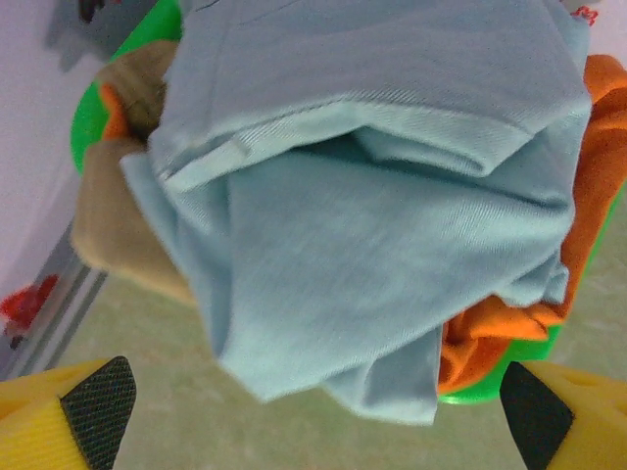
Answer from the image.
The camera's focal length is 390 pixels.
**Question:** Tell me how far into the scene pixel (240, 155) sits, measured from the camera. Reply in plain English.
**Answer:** Roughly 18.1cm from the viewpoint.

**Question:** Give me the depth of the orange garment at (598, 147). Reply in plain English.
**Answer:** 26.2cm.

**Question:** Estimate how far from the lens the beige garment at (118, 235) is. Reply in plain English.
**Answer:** 22.6cm, roughly.

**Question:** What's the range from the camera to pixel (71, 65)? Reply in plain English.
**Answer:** 32.0cm, roughly.

